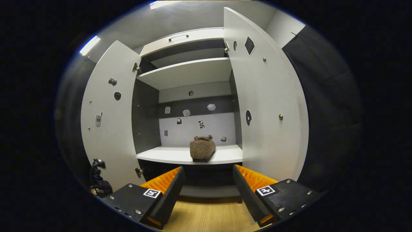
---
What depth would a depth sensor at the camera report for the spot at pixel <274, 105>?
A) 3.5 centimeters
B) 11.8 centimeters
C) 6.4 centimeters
B) 11.8 centimeters
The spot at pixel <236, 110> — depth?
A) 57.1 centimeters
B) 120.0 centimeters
A) 57.1 centimeters
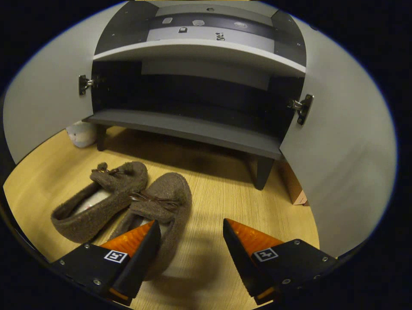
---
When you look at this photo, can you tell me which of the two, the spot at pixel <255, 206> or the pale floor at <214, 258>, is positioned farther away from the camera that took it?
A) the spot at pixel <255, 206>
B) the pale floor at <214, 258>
A) the spot at pixel <255, 206>
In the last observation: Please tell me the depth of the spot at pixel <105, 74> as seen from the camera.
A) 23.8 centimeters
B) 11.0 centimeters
A) 23.8 centimeters
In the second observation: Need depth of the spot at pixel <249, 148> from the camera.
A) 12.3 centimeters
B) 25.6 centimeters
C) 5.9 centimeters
B) 25.6 centimeters
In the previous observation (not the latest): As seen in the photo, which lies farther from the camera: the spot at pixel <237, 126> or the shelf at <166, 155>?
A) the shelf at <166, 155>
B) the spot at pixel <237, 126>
B) the spot at pixel <237, 126>
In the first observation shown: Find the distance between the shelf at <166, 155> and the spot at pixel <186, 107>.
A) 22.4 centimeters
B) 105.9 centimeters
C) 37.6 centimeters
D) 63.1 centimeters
C) 37.6 centimeters
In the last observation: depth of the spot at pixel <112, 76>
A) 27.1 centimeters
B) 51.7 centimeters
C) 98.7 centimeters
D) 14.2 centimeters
A) 27.1 centimeters
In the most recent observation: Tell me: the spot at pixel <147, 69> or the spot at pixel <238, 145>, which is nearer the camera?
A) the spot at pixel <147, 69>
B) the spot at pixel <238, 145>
B) the spot at pixel <238, 145>
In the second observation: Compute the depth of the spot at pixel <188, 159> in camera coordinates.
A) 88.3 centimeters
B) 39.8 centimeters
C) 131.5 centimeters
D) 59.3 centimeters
B) 39.8 centimeters
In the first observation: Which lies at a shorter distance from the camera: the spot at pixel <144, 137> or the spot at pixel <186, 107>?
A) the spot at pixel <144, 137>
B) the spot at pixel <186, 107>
A) the spot at pixel <144, 137>
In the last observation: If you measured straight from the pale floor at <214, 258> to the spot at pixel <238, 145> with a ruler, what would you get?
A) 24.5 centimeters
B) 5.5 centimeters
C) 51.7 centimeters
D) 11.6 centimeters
A) 24.5 centimeters
